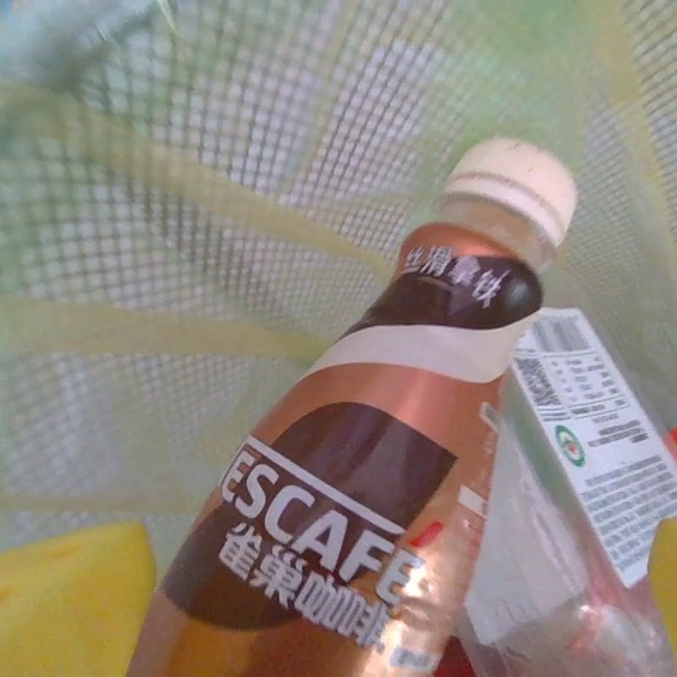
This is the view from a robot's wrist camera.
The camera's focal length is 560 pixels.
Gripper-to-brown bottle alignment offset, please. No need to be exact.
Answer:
left: 13mm and down: 3mm
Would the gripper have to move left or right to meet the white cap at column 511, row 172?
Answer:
right
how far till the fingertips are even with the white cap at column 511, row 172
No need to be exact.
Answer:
63mm
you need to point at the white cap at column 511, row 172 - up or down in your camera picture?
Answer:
up
